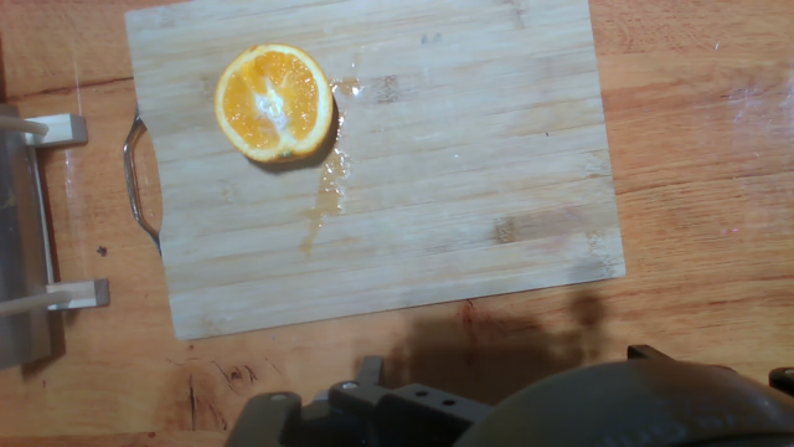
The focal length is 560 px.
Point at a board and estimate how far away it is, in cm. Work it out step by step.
Position in the image: (450, 206)
Endpoints: (160, 175), (602, 110)
Size in pixels = sqrt((602 - 160)^2 + (175 - 110)^2) = 447 px
Physical size: about 32.4 cm
Distance from the camera = focal length * physical size / size in pixels = 560 * 32.4 / 447 = 40.6 cm
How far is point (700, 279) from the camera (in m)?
0.419
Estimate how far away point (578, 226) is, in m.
0.410
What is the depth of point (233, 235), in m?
0.410
